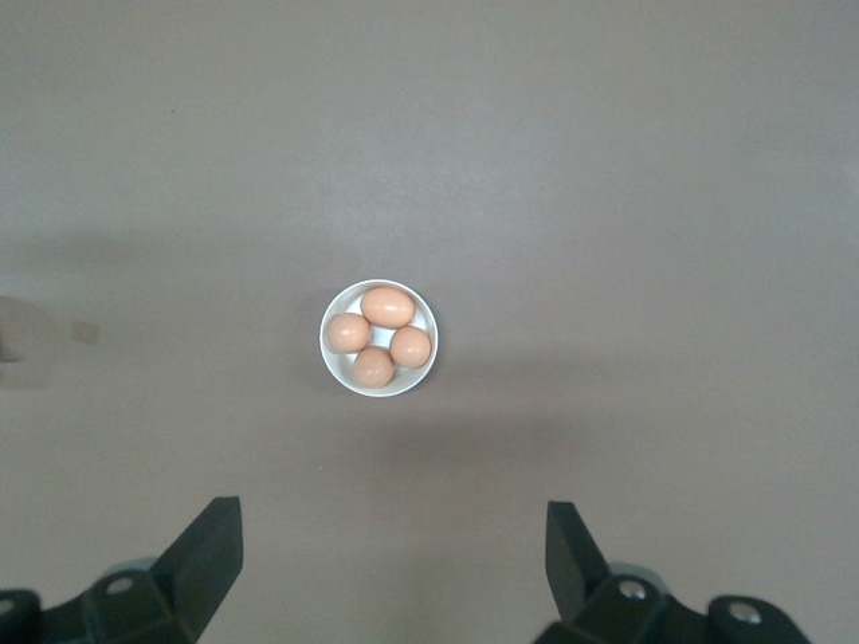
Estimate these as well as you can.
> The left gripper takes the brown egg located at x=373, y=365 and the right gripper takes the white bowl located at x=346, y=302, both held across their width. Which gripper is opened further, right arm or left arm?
right arm
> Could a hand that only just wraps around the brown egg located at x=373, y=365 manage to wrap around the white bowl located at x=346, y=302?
no
